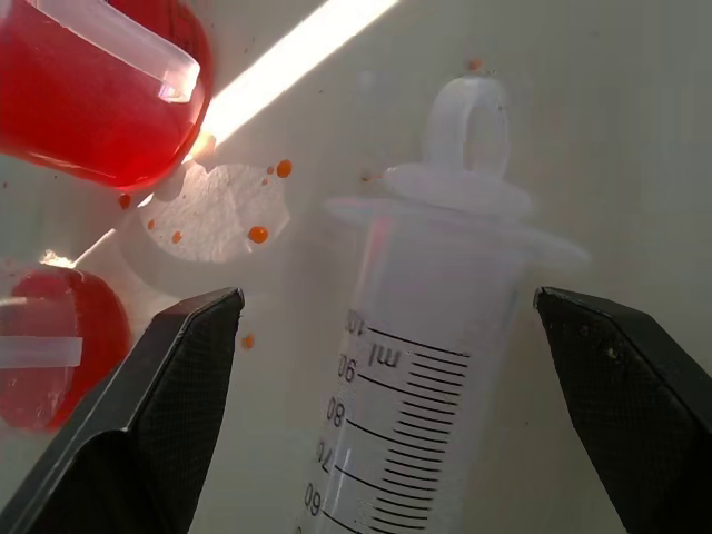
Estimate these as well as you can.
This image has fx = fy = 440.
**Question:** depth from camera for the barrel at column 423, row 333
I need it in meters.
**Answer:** approx. 0.090 meters

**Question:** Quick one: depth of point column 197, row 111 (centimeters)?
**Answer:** approx. 16.9 centimeters

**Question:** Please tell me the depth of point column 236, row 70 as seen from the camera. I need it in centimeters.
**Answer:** approx. 16.9 centimeters

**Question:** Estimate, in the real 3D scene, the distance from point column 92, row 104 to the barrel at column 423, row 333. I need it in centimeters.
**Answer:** approx. 12.9 centimeters

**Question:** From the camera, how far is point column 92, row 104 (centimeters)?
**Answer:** approx. 14.1 centimeters

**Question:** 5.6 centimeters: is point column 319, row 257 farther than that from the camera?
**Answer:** yes

